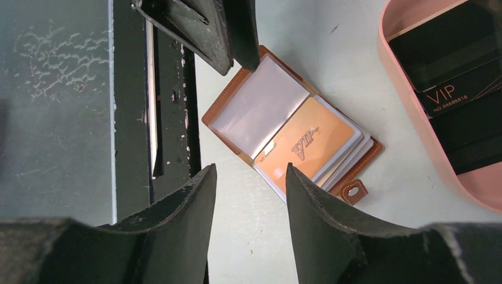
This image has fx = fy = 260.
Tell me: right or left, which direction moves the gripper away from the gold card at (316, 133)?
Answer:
Left.
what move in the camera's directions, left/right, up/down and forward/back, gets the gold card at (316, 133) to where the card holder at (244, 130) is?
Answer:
Left 6.7cm; up 0.4cm; forward 2.9cm.
